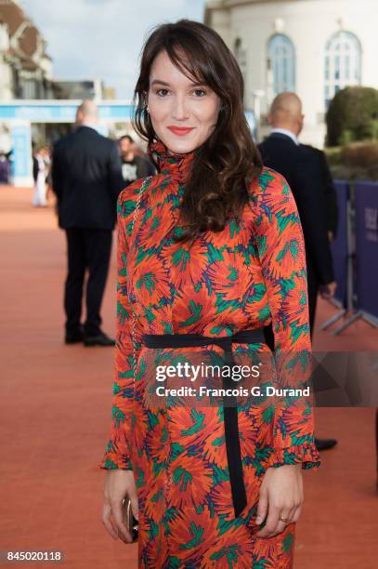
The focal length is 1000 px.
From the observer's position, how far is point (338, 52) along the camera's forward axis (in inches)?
2682

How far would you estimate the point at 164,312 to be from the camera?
2234 mm

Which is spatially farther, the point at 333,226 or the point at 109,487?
the point at 333,226

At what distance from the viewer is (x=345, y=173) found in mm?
15305

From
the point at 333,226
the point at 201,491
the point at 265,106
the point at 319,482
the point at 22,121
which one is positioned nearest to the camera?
the point at 201,491

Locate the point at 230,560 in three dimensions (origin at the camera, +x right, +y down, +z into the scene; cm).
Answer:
(9, 60, 219)

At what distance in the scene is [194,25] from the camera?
2.32 meters

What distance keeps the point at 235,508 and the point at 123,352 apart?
0.47 meters

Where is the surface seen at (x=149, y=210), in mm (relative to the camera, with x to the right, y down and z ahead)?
(-94, -173, 2336)

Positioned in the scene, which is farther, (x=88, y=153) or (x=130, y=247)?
(x=88, y=153)

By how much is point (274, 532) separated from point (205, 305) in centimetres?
52

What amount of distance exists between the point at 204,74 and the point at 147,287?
502mm

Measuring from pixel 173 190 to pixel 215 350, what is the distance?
0.40 metres

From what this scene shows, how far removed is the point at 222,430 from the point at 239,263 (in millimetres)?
369

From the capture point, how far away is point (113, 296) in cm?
1266

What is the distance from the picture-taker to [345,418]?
21.8 feet

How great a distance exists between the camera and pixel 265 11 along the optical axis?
6919 centimetres

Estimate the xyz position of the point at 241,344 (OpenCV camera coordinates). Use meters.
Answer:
(0.12, 0.13, 2.23)

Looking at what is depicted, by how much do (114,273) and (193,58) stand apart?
13455mm

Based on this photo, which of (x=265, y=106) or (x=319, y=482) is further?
(x=265, y=106)

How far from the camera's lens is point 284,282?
219cm

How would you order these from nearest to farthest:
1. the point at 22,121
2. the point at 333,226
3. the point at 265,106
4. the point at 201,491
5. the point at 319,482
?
the point at 201,491 < the point at 319,482 < the point at 333,226 < the point at 22,121 < the point at 265,106

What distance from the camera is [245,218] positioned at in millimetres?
2201
